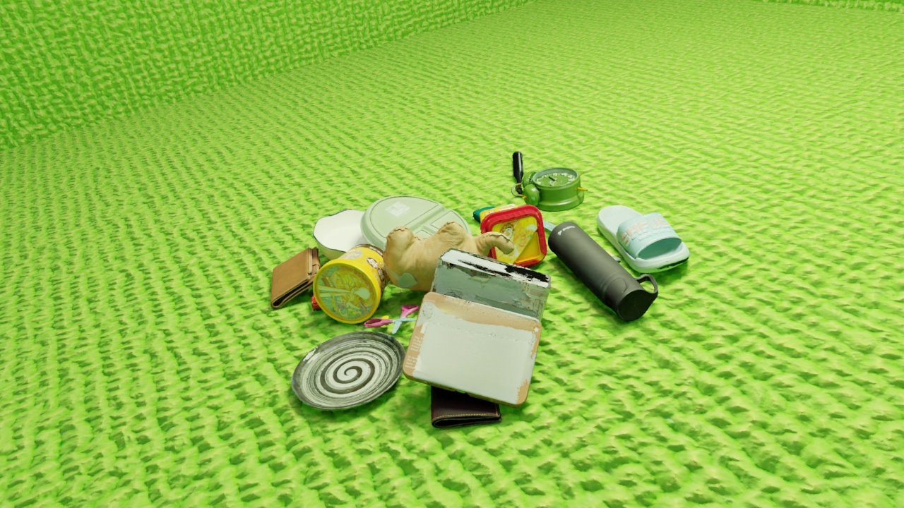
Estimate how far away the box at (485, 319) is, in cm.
96.2
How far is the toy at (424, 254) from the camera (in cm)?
112.4
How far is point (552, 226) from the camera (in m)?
1.226
